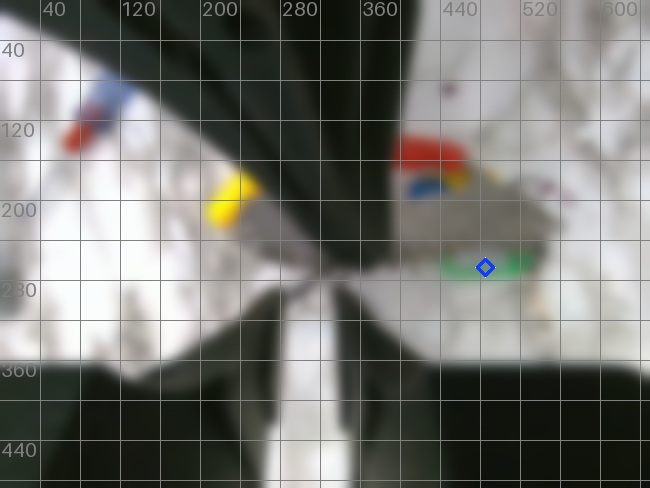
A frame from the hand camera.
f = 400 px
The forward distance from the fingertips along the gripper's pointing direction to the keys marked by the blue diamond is 5.3 centimetres.
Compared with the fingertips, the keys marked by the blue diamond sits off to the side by 9.4 centimetres right.
